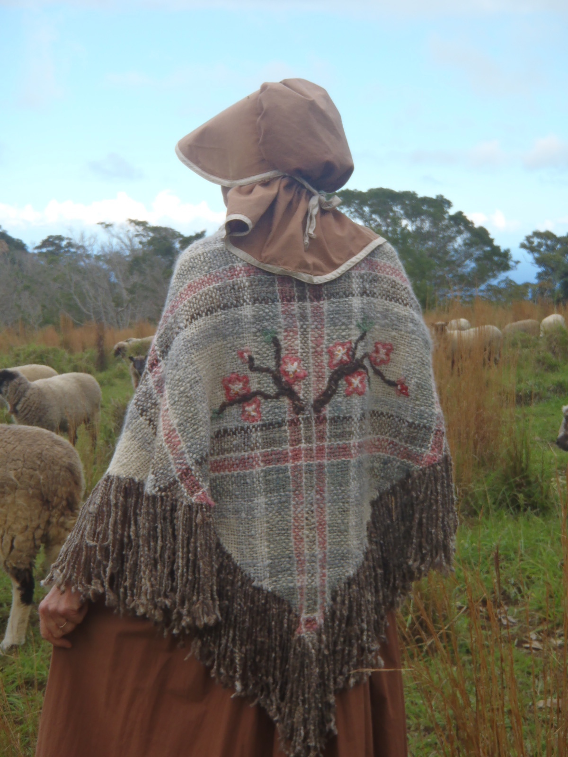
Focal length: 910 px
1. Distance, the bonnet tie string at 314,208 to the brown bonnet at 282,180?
Approx. 7 cm.
